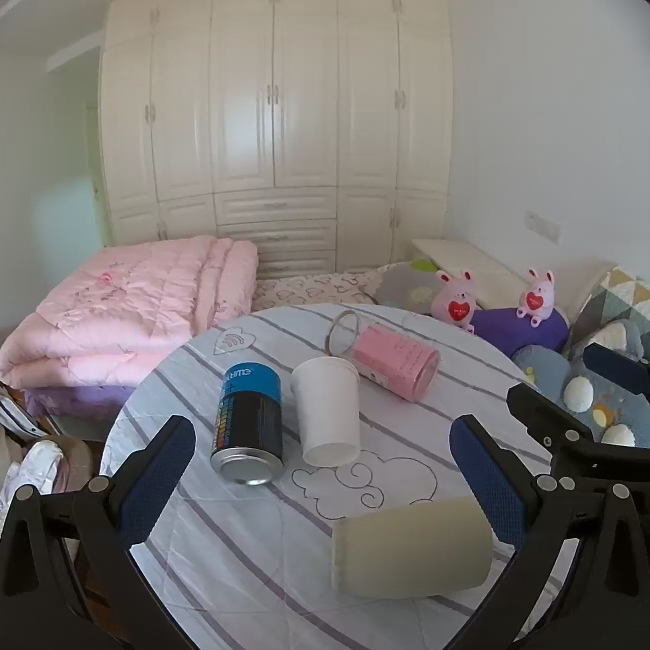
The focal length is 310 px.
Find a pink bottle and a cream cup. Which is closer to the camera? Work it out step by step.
Pink bottle: at (390, 360), depth ~ 33.2 cm
Cream cup: at (410, 553), depth ~ 14.8 cm
Depths: 14.8 < 33.2
Answer: cream cup
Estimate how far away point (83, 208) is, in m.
2.171
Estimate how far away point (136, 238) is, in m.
1.789
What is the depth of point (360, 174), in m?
1.775
